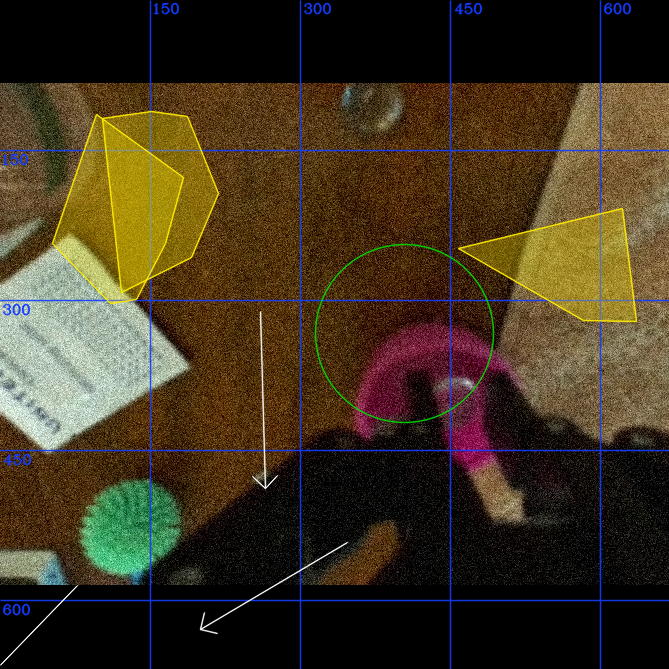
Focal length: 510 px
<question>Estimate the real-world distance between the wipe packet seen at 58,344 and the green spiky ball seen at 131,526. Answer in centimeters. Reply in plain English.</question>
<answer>I'd say 8.0 cm.</answer>
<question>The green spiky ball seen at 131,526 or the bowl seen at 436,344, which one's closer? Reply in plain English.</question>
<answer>Looks like the bowl.</answer>
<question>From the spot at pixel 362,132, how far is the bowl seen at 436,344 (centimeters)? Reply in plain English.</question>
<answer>That's roughly 7.5 cm.</answer>
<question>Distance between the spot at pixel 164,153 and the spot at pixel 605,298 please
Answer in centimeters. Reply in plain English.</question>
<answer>16.6 cm or so.</answer>
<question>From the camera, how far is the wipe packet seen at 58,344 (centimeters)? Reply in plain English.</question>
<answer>Approximately 20.9 cm.</answer>
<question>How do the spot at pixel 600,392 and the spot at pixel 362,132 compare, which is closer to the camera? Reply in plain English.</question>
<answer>The spot at pixel 362,132 is in front.</answer>
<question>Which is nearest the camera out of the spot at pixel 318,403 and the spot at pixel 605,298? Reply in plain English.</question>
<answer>The spot at pixel 605,298, by the look of it.</answer>
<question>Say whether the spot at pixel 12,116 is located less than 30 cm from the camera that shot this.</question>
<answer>yes</answer>
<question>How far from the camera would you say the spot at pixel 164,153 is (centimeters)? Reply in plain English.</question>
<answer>It's about 17.7 cm away.</answer>
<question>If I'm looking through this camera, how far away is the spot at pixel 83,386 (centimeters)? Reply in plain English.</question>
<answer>About 21.7 cm.</answer>
